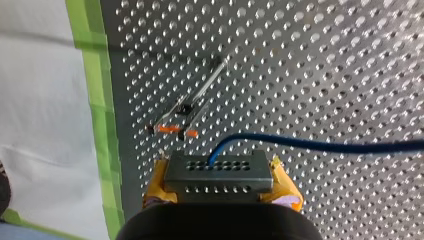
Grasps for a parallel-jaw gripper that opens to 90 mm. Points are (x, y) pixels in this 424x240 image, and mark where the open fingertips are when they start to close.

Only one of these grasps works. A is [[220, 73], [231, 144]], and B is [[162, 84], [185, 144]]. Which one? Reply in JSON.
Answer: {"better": "B", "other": "misses"}

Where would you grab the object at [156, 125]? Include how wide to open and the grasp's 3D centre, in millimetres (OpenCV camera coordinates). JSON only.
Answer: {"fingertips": [[170, 91], [187, 138]], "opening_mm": 44, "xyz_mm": [-28, -11, 249]}

